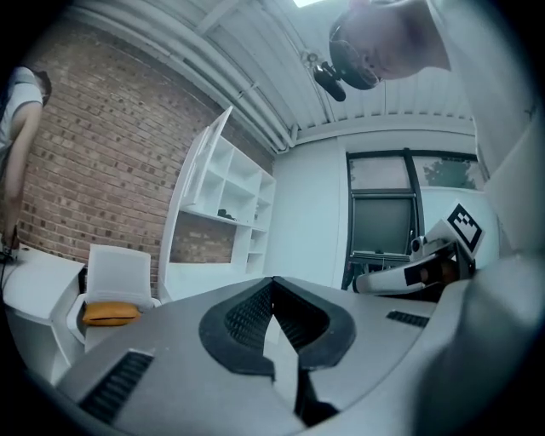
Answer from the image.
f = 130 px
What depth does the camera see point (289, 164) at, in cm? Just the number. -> 194.5
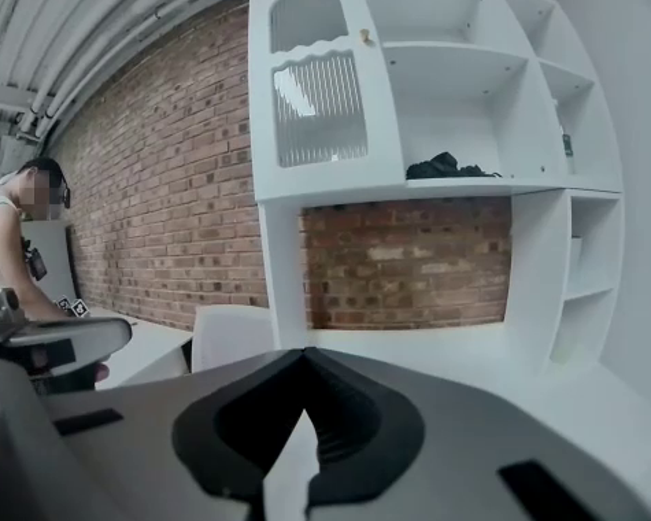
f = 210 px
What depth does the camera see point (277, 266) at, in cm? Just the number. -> 48.0
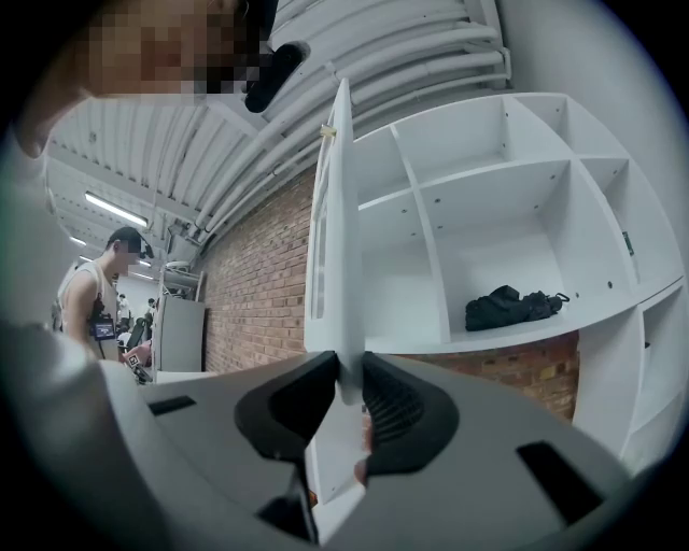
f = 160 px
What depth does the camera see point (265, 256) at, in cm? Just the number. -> 116.2
